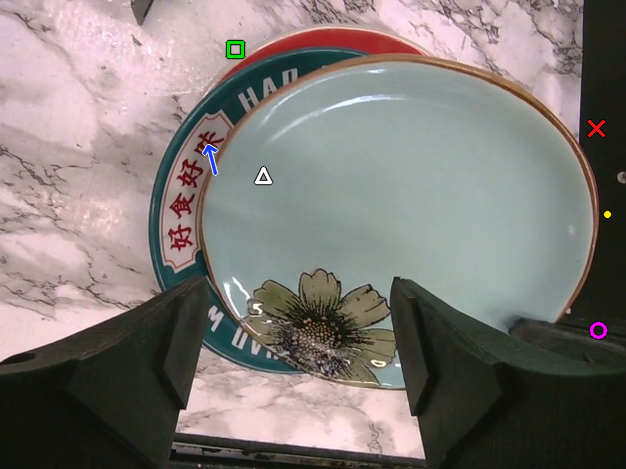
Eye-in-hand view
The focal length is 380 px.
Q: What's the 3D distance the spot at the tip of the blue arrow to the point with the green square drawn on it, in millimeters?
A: Approximately 70 mm
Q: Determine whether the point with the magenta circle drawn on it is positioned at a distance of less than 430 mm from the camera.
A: Yes
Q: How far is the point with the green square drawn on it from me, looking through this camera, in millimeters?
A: Approximately 219 mm
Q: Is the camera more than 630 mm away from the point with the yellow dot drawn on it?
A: No
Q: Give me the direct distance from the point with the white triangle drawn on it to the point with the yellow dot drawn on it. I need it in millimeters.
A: Approximately 272 mm
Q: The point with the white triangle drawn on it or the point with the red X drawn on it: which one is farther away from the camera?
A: The point with the red X drawn on it
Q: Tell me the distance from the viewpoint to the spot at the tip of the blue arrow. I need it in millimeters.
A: Approximately 191 mm
